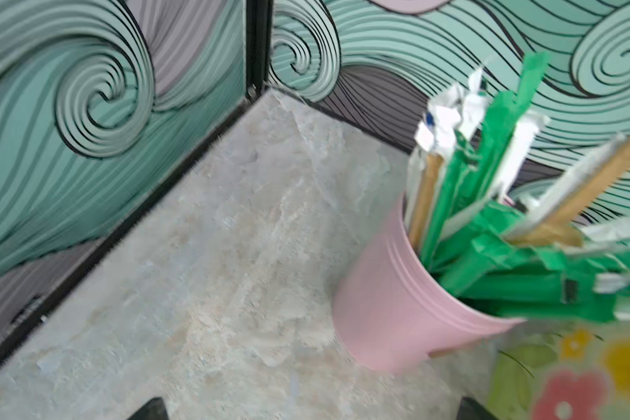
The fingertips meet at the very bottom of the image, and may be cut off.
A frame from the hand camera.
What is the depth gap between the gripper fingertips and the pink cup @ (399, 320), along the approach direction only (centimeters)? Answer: 9.8cm
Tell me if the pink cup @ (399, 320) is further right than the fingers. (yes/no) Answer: yes
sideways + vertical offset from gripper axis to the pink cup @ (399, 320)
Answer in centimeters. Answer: right 6.3cm, down 5.2cm
